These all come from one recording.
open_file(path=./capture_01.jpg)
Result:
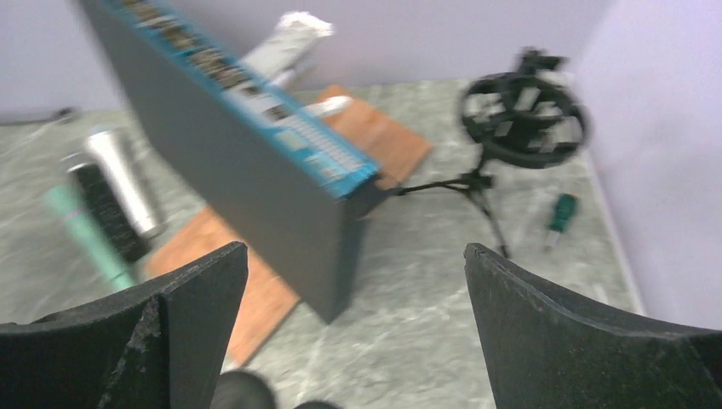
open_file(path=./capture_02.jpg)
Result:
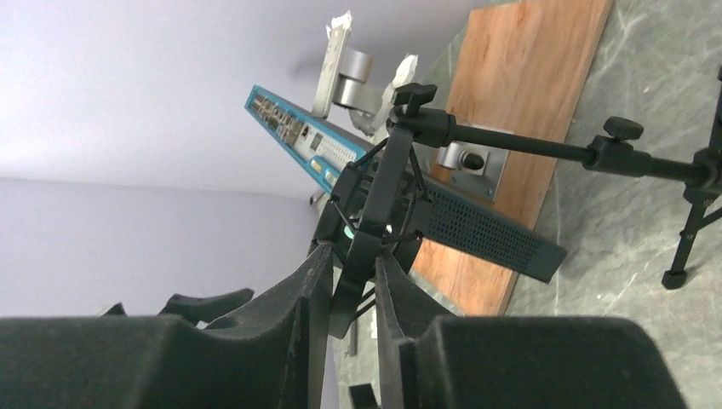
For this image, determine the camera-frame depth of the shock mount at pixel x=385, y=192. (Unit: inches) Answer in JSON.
{"result_in": 5.7}
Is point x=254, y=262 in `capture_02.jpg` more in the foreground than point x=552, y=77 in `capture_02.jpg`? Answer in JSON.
{"result": false}
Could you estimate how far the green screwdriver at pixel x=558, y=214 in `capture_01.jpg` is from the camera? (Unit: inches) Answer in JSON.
{"result_in": 21.4}
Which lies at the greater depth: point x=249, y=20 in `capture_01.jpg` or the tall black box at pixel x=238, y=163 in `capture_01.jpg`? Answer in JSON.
{"result": "point x=249, y=20 in `capture_01.jpg`"}
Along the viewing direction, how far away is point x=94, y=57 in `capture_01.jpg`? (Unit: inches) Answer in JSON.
{"result_in": 23.8}
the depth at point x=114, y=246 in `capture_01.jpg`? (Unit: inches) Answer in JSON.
{"result_in": 21.7}
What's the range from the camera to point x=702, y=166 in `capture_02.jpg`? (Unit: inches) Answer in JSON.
{"result_in": 10.3}
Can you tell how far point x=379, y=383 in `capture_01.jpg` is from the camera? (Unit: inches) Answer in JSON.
{"result_in": 19.0}
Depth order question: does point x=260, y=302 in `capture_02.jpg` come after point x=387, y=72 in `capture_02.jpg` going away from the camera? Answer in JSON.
{"result": false}
